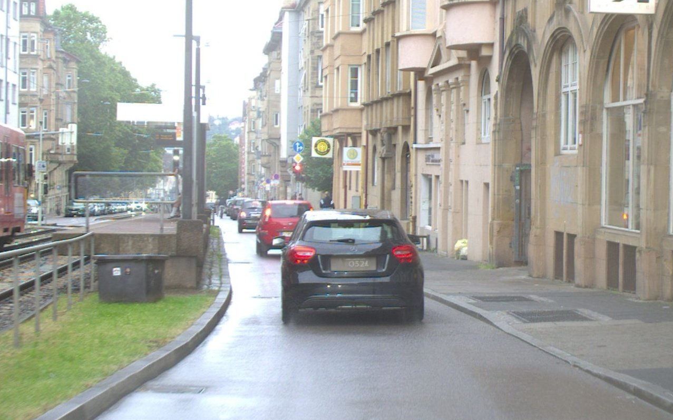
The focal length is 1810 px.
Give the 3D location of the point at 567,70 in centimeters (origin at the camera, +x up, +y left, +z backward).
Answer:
(253, -421, -3294)

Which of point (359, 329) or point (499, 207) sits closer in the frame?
point (359, 329)

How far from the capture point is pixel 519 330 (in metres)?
21.1

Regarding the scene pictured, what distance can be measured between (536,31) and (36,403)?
24201mm

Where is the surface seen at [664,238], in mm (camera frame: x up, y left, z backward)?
(-384, -4525, -24873)

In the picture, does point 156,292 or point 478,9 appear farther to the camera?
point 478,9

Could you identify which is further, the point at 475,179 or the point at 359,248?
the point at 475,179

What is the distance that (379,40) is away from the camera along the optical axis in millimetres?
76233

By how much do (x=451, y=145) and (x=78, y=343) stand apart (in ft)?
105

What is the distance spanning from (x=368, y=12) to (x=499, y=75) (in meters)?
34.8

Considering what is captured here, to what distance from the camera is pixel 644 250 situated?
2703 cm

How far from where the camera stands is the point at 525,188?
38000 millimetres

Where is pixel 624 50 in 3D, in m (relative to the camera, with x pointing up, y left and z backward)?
(2.53, -4.59, -28.72)

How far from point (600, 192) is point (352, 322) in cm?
883

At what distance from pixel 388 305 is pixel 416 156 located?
38349mm

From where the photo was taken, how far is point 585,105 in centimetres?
3194

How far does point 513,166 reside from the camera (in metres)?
38.2

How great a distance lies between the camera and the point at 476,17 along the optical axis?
133 feet

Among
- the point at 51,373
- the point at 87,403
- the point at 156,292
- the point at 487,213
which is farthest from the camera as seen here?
the point at 487,213

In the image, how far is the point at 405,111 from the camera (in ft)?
199

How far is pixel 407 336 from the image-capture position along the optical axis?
21204mm

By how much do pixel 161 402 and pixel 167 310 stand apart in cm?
1009

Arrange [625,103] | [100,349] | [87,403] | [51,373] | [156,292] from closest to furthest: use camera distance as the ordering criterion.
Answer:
[87,403]
[51,373]
[100,349]
[156,292]
[625,103]
